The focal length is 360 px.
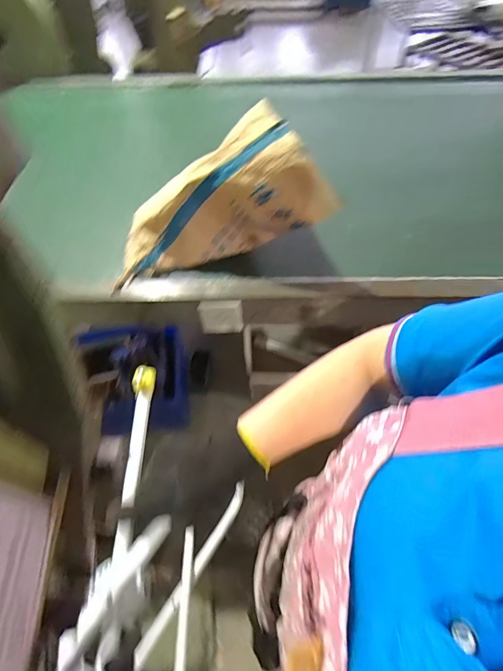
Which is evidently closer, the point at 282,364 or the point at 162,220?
the point at 162,220

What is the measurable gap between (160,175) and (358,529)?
1.544 metres

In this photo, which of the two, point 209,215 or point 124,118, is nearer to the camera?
point 209,215

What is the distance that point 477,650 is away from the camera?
0.159 meters

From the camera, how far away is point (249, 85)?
3.934 ft

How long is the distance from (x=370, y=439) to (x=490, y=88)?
60.33 inches

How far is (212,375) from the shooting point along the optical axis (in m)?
1.905

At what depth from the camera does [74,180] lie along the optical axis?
131.8 cm

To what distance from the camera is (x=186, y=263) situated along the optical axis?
0.820 m

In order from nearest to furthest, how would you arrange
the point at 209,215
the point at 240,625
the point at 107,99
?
the point at 209,215 < the point at 240,625 < the point at 107,99

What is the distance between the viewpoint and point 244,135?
709 mm

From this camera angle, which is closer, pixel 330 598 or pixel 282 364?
pixel 330 598

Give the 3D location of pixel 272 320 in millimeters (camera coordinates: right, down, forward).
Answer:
(49, -35, 827)

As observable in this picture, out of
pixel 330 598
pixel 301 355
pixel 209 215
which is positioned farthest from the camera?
pixel 301 355

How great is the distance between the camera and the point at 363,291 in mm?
753

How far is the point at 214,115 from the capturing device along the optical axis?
49.83 inches

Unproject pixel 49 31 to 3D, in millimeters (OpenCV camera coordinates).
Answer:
(-727, -1096, 1303)

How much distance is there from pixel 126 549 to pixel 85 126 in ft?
4.531

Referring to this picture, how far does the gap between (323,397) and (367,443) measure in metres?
0.098

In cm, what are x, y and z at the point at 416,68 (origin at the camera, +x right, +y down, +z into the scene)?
(98.5, -159.0, 215.5)

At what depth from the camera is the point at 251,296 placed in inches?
29.72

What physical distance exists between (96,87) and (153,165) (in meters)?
0.306

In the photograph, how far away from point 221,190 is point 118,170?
91.1 centimetres
